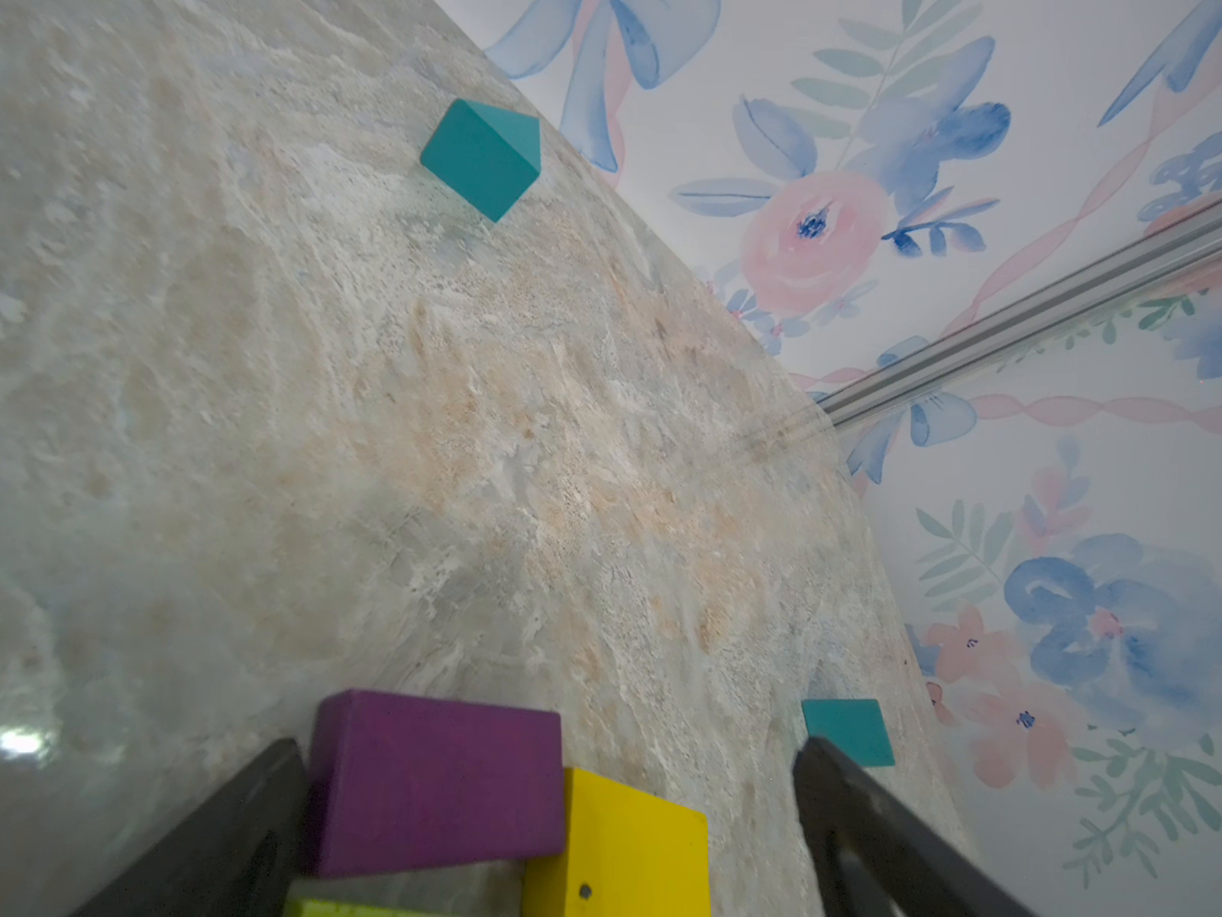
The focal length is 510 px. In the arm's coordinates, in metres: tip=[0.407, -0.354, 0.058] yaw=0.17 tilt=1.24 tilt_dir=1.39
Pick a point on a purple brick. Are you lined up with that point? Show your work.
Purple brick: pixel (433, 783)
Spot straight below the gripper: (472, 770)
Gap right in the image ≈ -0.009 m
Gap up in the image ≈ -0.004 m
Image right, in the arm's axes = (cos(yaw), sin(yaw)) = (cos(0.17), sin(0.17)) = (0.986, 0.169)
Image up, in the arm's axes = (-sin(yaw), cos(yaw)) = (-0.169, 0.986)
Move = gap right × image right + gap up × image up = -0.009 × (0.986, 0.169) + (-0.004) × (-0.169, 0.986) = (-0.008, -0.005) m
Goal = tip + move = (0.407, -0.354) + (-0.008, -0.005) = (0.399, -0.359) m
Distance to move = √((-0.008)² + (-0.005)²) = 0.009 m
Lined up (within 0.02 m)? 0.009 < 0.02, so yes
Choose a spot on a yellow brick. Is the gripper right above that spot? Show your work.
Yellow brick: pixel (616, 845)
Spot straight below the gripper: (472, 770)
Gap right in the image ≈ 0.051 m
Gap up in the image ≈ -0.013 m
Image right, in the arm's axes = (cos(yaw), sin(yaw)) = (cos(0.17), sin(0.17)) = (0.986, 0.169)
Image up, in the arm's axes = (-sin(yaw), cos(yaw)) = (-0.169, 0.986)
Move = gap right × image right + gap up × image up = 0.051 × (0.986, 0.169) + (-0.013) × (-0.169, 0.986) = (0.052, -0.004) m
Goal = tip + move = (0.407, -0.354) + (0.052, -0.004) = (0.459, -0.358) m
Distance to move = √(0.052² + (-0.004)²) = 0.052 m
Lined up (within 0.02 m)? 0.052 ≥ 0.02, so no
